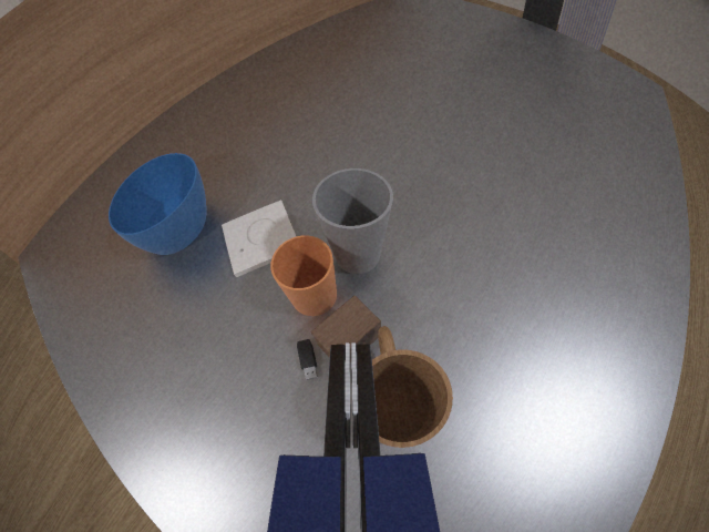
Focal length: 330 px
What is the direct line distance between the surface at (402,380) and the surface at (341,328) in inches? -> 3.4
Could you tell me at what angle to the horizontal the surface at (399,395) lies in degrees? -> 0
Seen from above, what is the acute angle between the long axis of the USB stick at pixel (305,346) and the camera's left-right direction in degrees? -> 76
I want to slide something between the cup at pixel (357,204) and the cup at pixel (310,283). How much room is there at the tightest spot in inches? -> 0.3
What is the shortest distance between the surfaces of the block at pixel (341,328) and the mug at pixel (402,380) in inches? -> 0.2
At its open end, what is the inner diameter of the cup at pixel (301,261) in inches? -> 2.2
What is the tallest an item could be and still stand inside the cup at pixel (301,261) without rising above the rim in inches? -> 2.9
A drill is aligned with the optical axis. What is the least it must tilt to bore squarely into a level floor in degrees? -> 30
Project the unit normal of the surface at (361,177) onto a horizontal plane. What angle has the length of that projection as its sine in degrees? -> 83
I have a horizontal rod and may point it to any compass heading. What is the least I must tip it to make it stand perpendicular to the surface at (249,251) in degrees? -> 89
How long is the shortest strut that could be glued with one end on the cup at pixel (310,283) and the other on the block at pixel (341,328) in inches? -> 0.9
